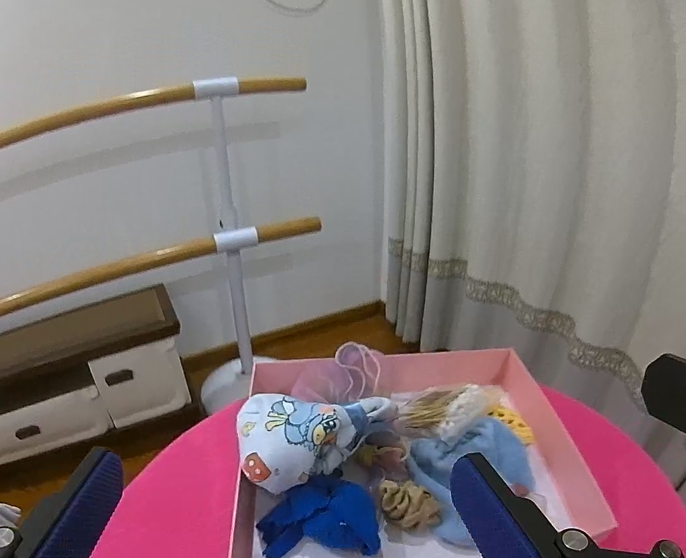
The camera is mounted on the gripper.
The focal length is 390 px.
dist pixel 310,75 to the dark blue cloth at 328,523	1.606 m
pixel 609,320 vs pixel 315,119 farther	pixel 315,119
distance from camera to the cartoon-print cloth	0.289 m
depth of the pink box at 566,438	0.306 m
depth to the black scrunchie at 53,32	no black scrunchie visible
low cabinet pixel	54,387
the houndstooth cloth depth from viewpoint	not in frame
